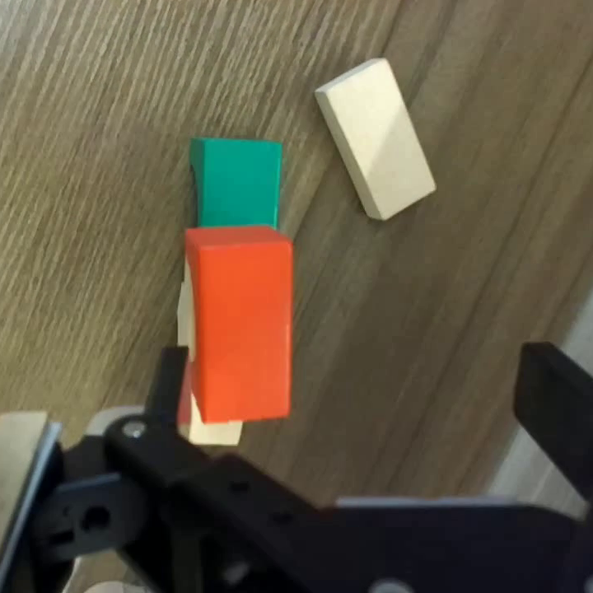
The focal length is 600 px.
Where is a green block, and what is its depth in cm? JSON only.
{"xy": [237, 165], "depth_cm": 21.8}
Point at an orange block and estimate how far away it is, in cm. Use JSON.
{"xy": [240, 256], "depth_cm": 18.8}
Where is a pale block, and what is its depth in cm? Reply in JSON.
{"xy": [361, 100], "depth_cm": 23.9}
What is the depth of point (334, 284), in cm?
27.5
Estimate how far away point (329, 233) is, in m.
0.267
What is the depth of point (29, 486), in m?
0.097
